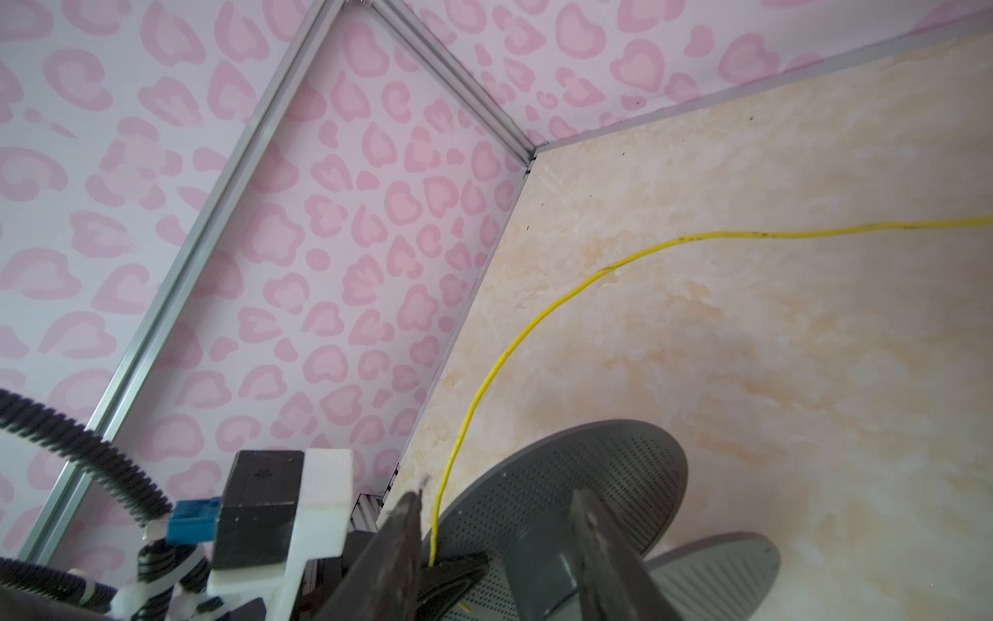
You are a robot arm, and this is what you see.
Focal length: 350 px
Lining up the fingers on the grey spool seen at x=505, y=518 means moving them 0.8 cm to the right and 9.6 cm down.
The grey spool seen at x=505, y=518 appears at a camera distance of 19.4 cm.
